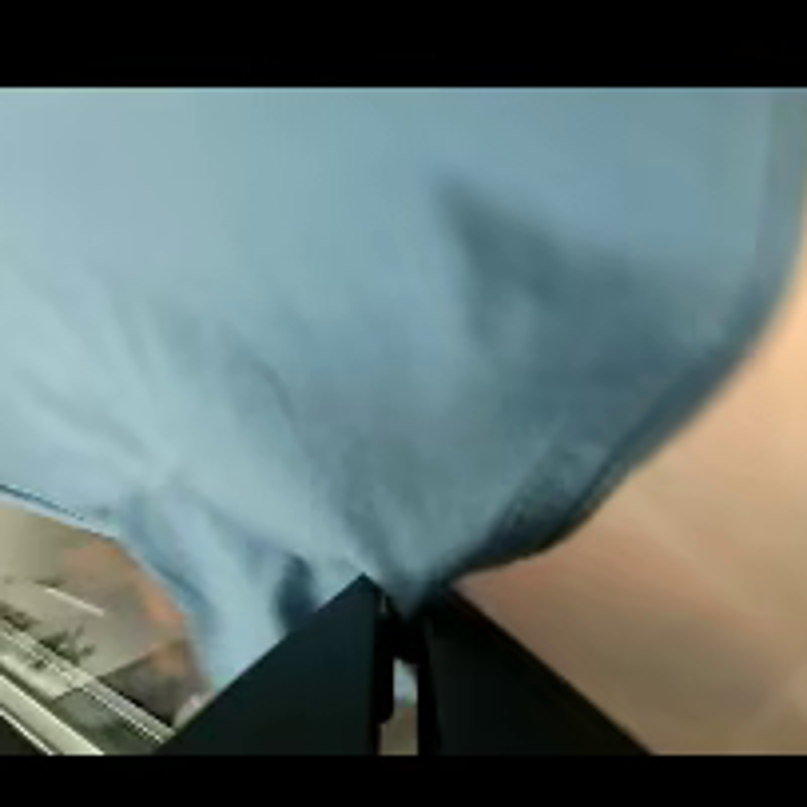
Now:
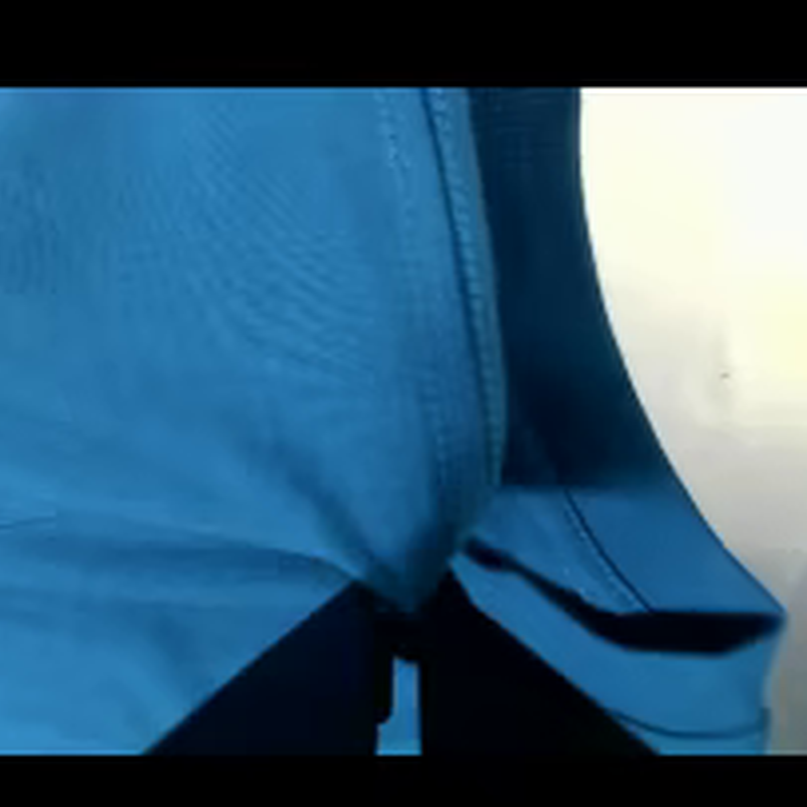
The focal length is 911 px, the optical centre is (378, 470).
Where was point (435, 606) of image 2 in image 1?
on the gripper
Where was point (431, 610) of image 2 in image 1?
on the gripper
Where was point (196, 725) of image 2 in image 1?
on the gripper
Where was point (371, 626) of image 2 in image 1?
on the gripper
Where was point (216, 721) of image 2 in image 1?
on the gripper
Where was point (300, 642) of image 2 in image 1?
on the gripper
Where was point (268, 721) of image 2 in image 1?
on the gripper
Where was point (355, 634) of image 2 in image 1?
on the gripper
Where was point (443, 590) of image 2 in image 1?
on the gripper
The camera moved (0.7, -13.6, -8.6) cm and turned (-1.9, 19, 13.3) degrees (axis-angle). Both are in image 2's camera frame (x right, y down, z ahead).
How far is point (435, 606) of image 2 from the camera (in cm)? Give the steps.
In image 1: it moves with the camera, so can't triangulate
Estimated depth ≈ 14.4 cm
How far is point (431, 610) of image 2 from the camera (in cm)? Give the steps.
In image 1: it moves with the camera, so can't triangulate
Estimated depth ≈ 14.2 cm
